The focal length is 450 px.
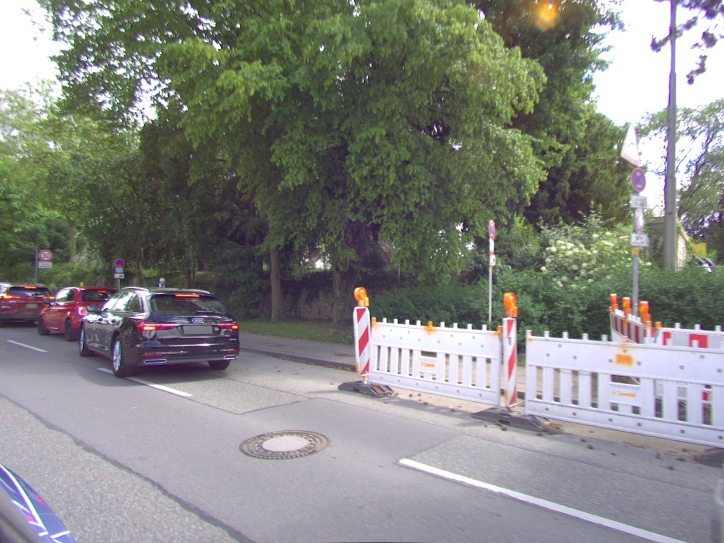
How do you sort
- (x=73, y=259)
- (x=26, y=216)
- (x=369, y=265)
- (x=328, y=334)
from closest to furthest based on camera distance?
1. (x=328, y=334)
2. (x=369, y=265)
3. (x=73, y=259)
4. (x=26, y=216)

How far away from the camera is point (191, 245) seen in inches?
862

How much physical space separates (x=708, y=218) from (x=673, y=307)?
272ft

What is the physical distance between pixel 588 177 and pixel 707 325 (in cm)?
1819

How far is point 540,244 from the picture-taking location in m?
14.5

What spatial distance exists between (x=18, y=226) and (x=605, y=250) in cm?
4440

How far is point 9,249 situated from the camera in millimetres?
42130

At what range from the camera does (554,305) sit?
985 centimetres

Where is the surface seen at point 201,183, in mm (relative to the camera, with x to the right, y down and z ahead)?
(-6273, -3351, 17959)

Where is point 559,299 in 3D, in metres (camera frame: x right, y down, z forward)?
(4.46, 0.62, 10.02)

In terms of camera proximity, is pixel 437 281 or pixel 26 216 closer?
pixel 437 281

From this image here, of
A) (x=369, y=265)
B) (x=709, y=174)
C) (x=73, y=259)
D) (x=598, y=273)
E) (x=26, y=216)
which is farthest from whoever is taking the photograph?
(x=709, y=174)

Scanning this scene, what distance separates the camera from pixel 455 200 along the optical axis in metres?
11.7

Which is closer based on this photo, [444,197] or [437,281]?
[444,197]

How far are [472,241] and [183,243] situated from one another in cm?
1456

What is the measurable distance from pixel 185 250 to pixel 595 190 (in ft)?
69.2

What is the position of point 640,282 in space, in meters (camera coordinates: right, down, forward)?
(5.49, 0.20, 8.68)

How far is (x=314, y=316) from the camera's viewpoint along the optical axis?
63.1ft

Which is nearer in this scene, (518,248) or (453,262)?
(453,262)

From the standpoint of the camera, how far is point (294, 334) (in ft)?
45.4

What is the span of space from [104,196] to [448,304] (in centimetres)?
1933

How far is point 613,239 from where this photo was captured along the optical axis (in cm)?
1224

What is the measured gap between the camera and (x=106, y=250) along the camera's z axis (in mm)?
25645
